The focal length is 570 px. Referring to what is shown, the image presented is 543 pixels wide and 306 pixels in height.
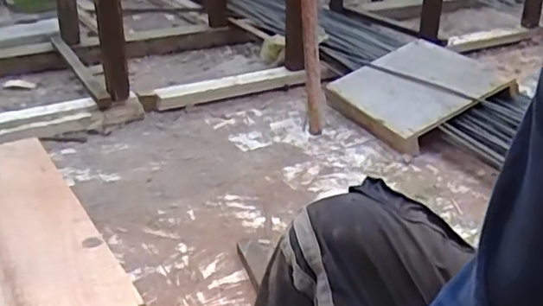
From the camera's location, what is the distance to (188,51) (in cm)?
250.3

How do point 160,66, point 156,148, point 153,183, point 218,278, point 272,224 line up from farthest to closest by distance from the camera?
point 160,66
point 156,148
point 153,183
point 272,224
point 218,278

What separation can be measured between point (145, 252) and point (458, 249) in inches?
31.49

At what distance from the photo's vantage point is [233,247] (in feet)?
3.907

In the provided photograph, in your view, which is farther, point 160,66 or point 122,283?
point 160,66

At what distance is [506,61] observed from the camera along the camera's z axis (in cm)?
246.1

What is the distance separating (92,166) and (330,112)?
74.7 cm

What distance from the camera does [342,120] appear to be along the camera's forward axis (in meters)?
1.804

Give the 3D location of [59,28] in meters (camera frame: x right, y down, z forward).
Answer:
(-0.964, -0.567, 2.607)

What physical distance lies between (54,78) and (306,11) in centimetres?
113.0

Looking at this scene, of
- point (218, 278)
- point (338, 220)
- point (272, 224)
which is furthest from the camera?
point (272, 224)

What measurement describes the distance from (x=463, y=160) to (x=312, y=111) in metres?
0.455

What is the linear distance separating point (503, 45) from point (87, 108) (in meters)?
1.834

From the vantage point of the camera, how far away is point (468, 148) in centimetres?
158.9

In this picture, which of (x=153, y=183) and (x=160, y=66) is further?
(x=160, y=66)

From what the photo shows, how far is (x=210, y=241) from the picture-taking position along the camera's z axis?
1222 millimetres

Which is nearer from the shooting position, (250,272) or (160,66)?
(250,272)

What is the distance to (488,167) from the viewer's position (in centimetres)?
151.5

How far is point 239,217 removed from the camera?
1.313 meters

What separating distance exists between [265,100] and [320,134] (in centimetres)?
31.2

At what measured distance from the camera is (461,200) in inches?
54.64

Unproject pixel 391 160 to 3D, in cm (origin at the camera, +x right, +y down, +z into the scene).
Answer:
(32.8, 2.0, 157.5)

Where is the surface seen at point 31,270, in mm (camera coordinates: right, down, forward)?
(-433, 213, 1036)
